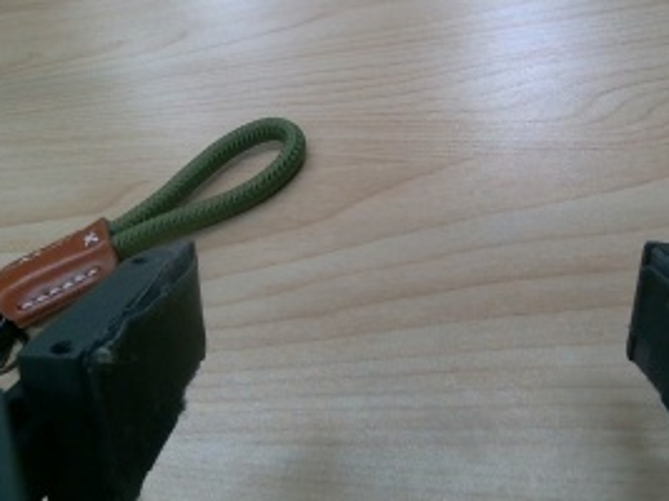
1. How long is the strap at (161, 221) from one end to the other?
A. 3.7 cm
B. 6.4 cm
C. 18.6 cm
D. 10.9 cm
B
